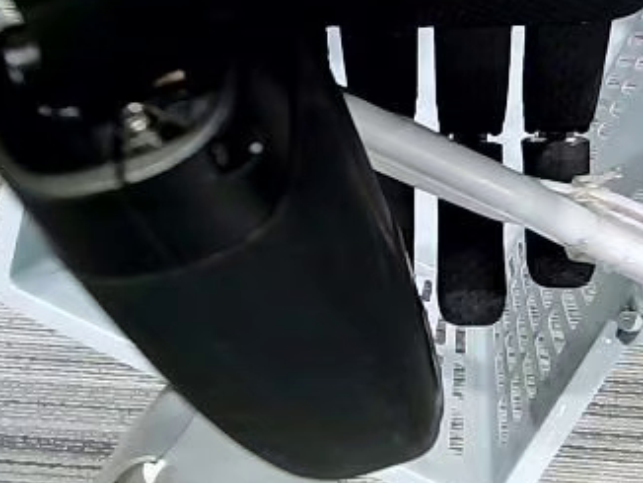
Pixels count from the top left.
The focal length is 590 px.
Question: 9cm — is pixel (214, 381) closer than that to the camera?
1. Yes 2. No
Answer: 1. Yes

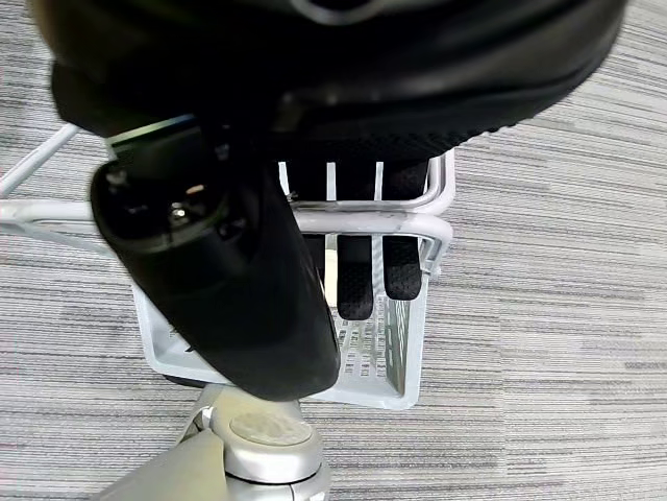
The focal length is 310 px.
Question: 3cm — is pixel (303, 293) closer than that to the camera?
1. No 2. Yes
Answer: 1. No

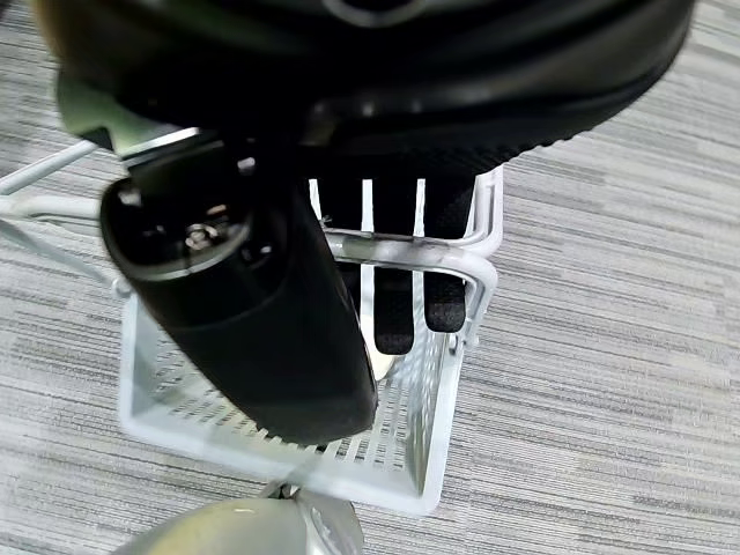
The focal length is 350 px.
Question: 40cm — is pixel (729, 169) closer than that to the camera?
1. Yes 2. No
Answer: 2. No

